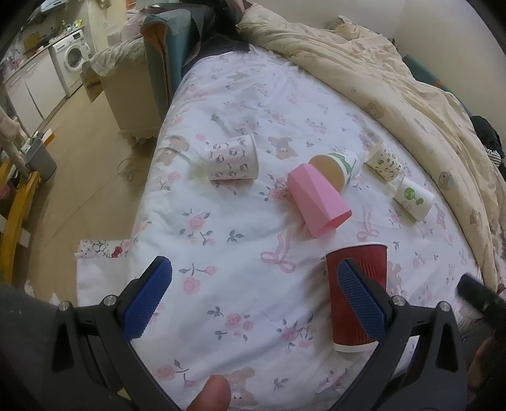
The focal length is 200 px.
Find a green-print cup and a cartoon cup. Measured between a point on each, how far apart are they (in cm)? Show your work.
Green-print cup: pixel (413, 197), depth ≈ 28.8 cm
Cartoon cup: pixel (234, 159), depth ≈ 25.8 cm
Difference across the image ≈ 34.4 cm
Depth difference = 28.8 − 25.8 = 3.0 cm
Total distance = √(difference across the image² + depth difference²) = √(34.4² + 3.0²) = 34.5 cm
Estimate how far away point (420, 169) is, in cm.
38.0
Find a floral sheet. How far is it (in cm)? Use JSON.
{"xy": [243, 311], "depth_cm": 20.1}
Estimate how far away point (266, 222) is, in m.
0.27
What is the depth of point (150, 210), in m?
0.24
